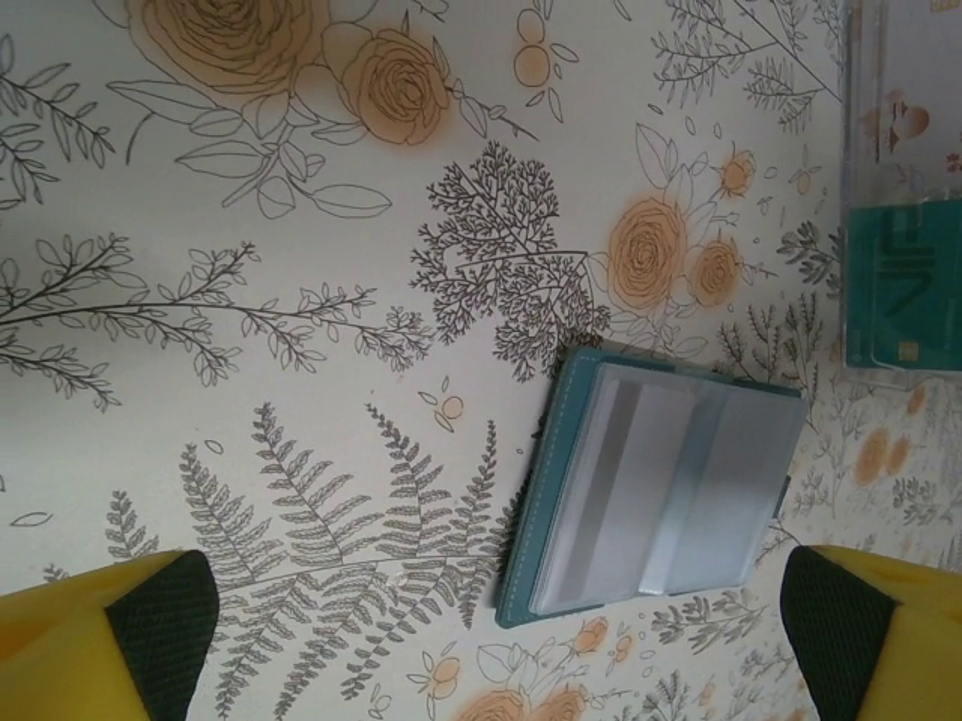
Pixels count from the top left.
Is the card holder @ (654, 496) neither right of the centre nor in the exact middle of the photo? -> no
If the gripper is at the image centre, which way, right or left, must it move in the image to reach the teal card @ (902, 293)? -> right
